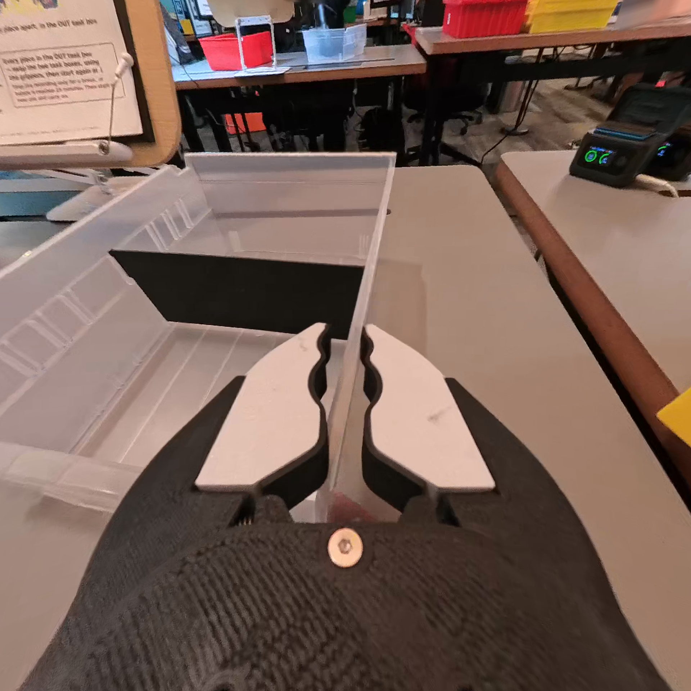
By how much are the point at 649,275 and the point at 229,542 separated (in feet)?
1.24

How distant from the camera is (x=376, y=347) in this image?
0.11 m

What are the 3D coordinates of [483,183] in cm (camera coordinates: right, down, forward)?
(21.4, -25.1, 44.9)

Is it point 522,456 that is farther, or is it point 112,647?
point 522,456

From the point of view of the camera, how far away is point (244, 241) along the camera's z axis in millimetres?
341

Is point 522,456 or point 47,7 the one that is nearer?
point 522,456

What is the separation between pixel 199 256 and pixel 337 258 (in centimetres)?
16.0

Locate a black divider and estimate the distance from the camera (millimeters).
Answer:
[239, 291], 227 millimeters

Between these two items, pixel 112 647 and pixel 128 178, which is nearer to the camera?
pixel 112 647

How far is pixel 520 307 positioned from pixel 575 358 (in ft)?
0.21

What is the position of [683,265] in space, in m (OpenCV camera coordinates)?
(0.314, -0.074, 0.270)

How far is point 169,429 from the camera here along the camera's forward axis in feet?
0.68

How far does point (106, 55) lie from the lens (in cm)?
29.9

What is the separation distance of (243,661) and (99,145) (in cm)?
45.5

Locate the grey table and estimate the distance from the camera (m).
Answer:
(448,299), 0.282 m

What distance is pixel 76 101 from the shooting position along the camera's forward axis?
1.025ft

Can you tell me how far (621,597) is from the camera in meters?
0.14

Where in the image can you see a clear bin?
[112, 291]

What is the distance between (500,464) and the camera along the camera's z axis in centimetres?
6.8

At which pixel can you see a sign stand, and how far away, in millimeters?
(67, 74), 305 millimeters

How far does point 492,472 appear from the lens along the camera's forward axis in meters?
0.07
